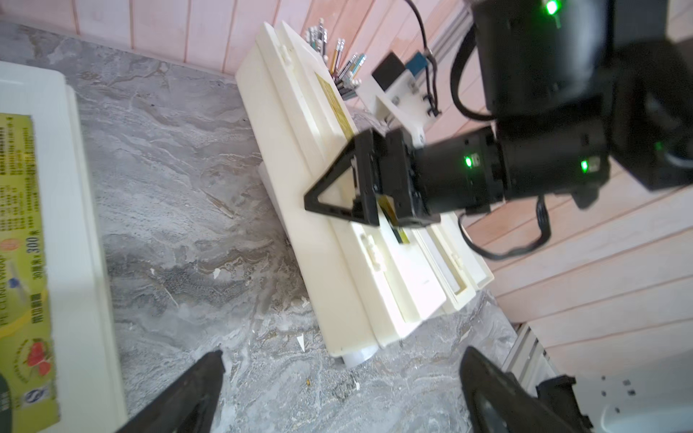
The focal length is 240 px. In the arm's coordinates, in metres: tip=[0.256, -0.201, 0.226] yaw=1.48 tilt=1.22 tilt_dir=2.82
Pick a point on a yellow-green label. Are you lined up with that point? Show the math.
Yellow-green label: at (323, 82)
Spot straight below the gripper: (226, 404)
Error right in the picture ≈ -0.008 m (measured in the arm's xy plane; from this camera angle, the point appears right of the landing spot)
Error up in the picture ≈ 0.273 m
Picture right, in the arm's axes = (cos(yaw), sin(yaw)) = (cos(1.48), sin(1.48)) = (0.091, 0.996)
Picture up, in the arm's axes = (-sin(yaw), cos(yaw)) = (-0.996, 0.091)
Move = error right × picture right + error up × picture up = -0.008 × (0.091, 0.996) + 0.273 × (-0.996, 0.091) = (-0.273, 0.017) m
Target = tip + move = (0.256, -0.201) + (-0.273, 0.017) = (-0.017, -0.184) m
Distance to move = √((-0.273)² + 0.017²) = 0.274 m
Lined up (within 0.02 m)? 0.274 ≥ 0.02, so no
